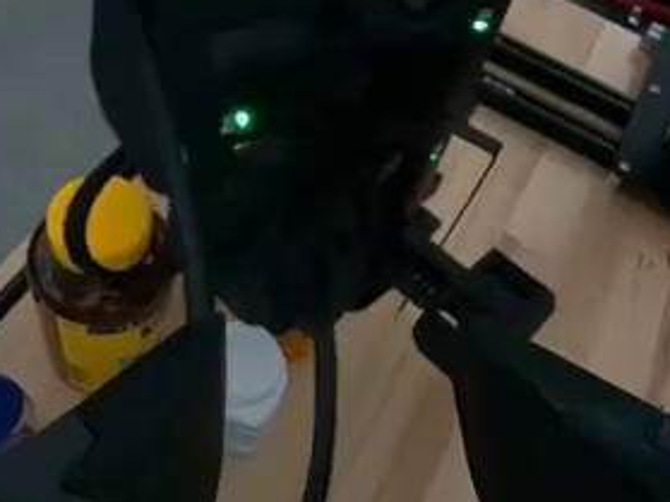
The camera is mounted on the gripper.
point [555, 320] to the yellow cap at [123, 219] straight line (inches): 14.2
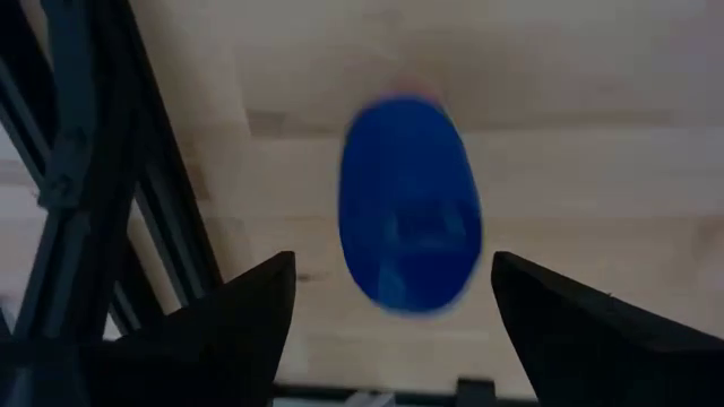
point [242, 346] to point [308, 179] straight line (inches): 5.2
